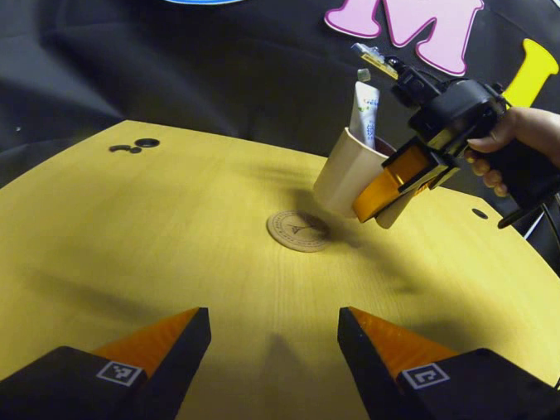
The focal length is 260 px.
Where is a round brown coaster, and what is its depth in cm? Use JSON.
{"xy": [298, 229], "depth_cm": 34.9}
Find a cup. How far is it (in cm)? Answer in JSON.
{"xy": [350, 171], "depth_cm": 29.8}
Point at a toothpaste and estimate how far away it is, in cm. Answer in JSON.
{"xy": [364, 101], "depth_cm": 29.9}
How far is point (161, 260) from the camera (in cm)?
24.5
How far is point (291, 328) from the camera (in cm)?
20.7
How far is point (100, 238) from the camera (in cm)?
24.2
